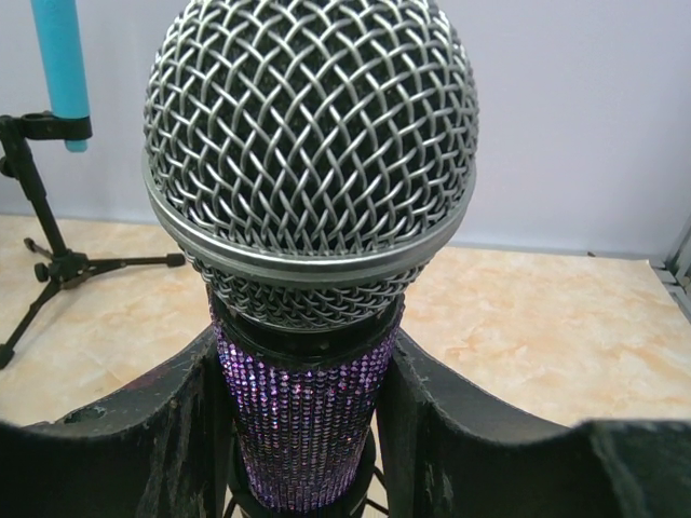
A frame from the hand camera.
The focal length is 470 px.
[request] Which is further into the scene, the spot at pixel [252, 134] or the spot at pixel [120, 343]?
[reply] the spot at pixel [120, 343]
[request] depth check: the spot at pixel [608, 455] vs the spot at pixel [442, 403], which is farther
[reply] the spot at pixel [442, 403]
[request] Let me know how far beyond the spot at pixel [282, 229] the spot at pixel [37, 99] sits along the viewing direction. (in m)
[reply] 0.49 m
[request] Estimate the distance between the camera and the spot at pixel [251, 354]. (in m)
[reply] 0.09 m
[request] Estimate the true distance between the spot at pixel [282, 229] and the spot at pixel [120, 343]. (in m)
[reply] 0.44 m
